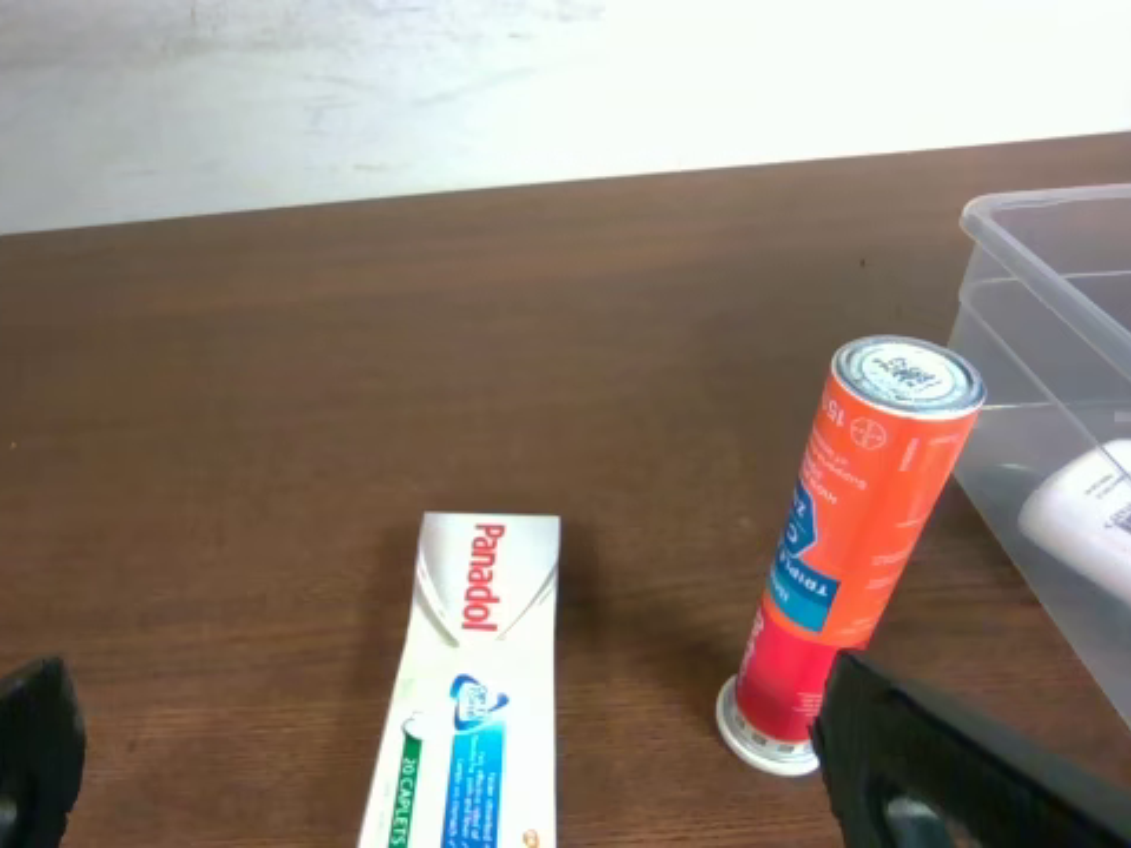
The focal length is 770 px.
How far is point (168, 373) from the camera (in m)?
0.425
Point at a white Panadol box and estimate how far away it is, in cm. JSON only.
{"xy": [463, 785], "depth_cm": 20.3}
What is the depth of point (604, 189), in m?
0.567
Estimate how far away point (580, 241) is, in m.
0.506
